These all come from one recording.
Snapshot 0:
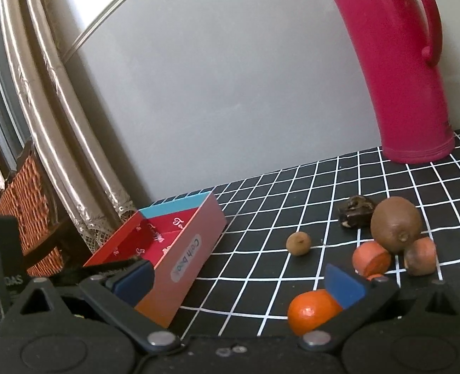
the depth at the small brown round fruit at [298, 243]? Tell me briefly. Maybe 26.5 cm.
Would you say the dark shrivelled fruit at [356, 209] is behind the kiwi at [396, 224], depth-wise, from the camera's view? yep
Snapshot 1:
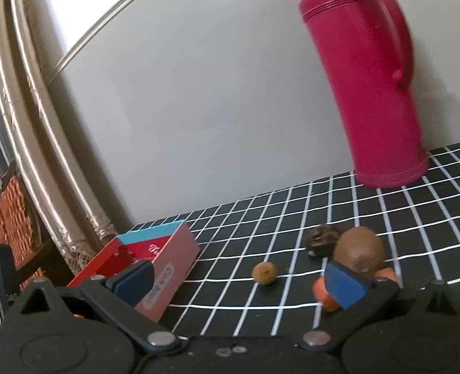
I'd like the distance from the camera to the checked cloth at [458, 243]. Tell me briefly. About 18.6 cm.
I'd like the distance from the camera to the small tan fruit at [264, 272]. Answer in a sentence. I'd say 27.1 cm.
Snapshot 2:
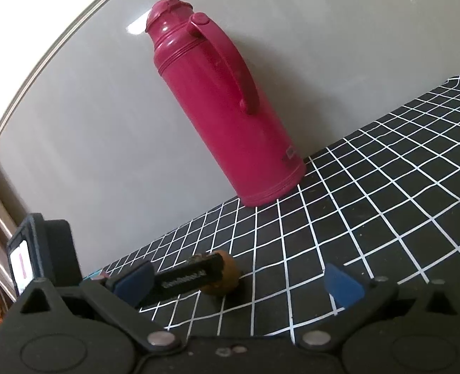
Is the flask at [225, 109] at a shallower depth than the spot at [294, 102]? yep
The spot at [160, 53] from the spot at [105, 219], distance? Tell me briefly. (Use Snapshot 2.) Roughly 45.4 cm.
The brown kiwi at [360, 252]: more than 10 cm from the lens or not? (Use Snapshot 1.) yep
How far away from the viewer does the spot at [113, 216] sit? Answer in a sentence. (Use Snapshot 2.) It's roughly 62.6 cm from the lens.
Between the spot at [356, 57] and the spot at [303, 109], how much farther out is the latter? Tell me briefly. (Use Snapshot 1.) 17.3 cm more distance.
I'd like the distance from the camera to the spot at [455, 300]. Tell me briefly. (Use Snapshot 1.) Looks like 5.5 cm.
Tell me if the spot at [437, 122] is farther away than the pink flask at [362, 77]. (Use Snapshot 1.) yep
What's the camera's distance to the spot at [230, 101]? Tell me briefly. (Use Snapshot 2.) 37.6 cm from the camera.
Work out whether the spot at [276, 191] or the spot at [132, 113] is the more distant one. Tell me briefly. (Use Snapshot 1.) The spot at [132, 113], I'd say.
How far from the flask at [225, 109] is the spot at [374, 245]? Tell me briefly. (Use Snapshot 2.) Roughly 27.6 cm.
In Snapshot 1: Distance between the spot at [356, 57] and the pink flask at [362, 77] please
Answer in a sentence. It comes to 2.9 cm.
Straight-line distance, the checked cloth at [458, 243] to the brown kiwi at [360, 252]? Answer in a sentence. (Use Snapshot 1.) The distance is about 11.8 cm.
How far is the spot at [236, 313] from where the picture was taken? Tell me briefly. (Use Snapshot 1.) Roughly 25.4 cm from the viewpoint.
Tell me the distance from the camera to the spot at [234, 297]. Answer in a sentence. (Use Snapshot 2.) The depth is 27.0 cm.
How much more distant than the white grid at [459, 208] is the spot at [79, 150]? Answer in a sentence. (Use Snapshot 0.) The spot at [79, 150] sits 48.5 cm further back.
